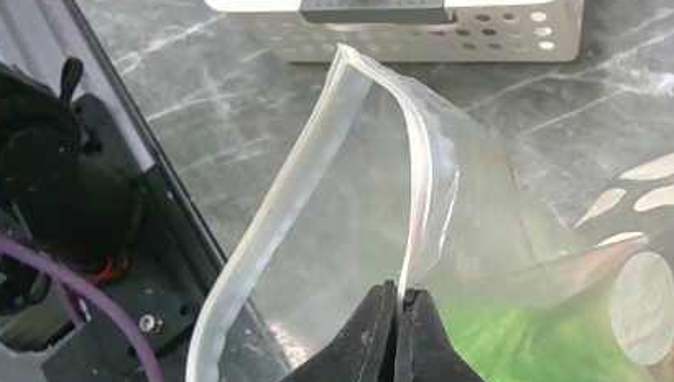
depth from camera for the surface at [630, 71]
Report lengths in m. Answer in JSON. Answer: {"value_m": 0.384}
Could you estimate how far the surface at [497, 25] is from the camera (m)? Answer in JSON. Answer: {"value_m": 0.374}
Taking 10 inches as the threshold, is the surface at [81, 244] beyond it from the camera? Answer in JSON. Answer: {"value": true}
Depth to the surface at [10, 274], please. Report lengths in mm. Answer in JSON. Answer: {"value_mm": 491}
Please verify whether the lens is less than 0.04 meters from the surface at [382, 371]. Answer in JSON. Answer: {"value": false}
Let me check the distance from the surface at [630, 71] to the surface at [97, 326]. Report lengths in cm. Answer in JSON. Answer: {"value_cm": 35.0}
